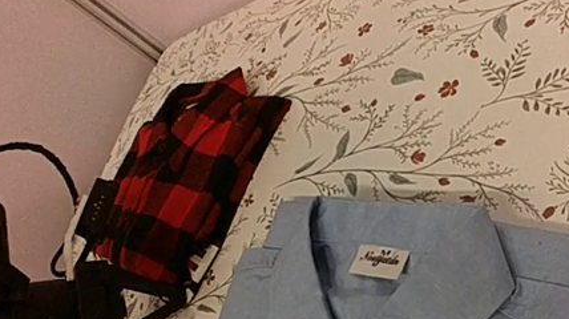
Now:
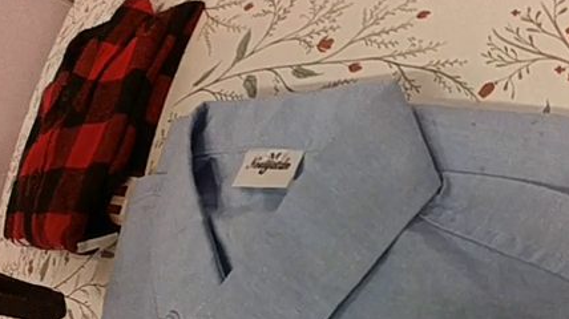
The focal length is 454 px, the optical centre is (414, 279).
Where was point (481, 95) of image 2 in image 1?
[545, 216]
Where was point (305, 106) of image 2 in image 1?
[410, 215]
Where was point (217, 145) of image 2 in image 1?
[330, 235]
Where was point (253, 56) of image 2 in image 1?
[352, 156]
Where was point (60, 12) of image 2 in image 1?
[143, 69]
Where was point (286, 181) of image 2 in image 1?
[396, 274]
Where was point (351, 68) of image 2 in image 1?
[441, 182]
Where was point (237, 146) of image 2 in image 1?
[350, 239]
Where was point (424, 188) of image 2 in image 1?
[503, 289]
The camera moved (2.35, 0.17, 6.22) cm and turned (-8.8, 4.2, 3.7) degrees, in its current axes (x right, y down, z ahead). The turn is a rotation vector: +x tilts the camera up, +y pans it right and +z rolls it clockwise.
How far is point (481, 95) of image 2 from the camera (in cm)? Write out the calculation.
Same point in image 1: (545, 216)
Lens distortion: too large to triangulate
Depth ≈ 18.3 cm
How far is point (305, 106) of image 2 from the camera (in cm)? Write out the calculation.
Same point in image 1: (410, 215)
Lens distortion: too large to triangulate
Depth ≈ 18.5 cm
